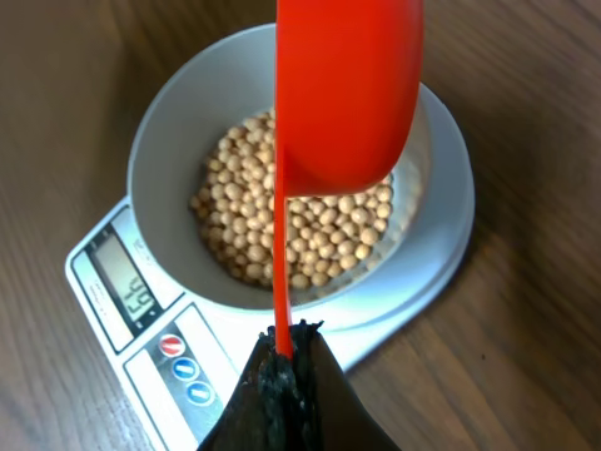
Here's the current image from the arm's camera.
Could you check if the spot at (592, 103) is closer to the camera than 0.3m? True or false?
true
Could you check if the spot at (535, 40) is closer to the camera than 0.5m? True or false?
true
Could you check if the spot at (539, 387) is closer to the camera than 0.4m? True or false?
true
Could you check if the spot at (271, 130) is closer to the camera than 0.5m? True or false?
true
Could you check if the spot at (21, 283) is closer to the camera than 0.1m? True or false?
false
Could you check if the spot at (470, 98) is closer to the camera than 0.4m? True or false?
true
